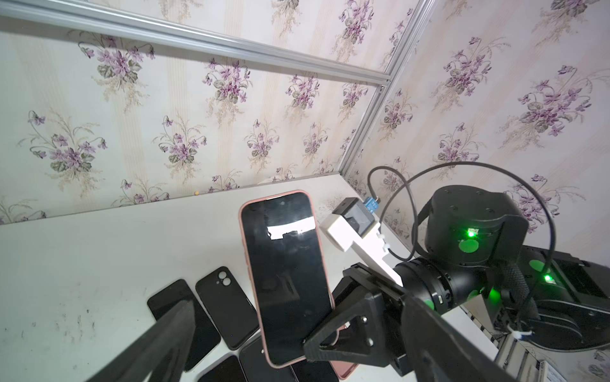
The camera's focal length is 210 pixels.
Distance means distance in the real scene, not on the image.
Question: How far from the spot at pixel (103, 179) is the spot at pixel (95, 264)?
Answer: 7.4 in

Question: Need depth of the spot at pixel (103, 179) from the camera.
Answer: 19.5 in

Question: Can you tell how far the spot at pixel (95, 264) is from the camera?
Answer: 16.6 in

Question: I need the actual distance from the spot at pixel (99, 106) to the spot at pixel (497, 289), not the on-screen one.
Answer: 27.4 in

Question: Give the depth of the spot at pixel (324, 337) relative to the camera.
Answer: 8.0 in

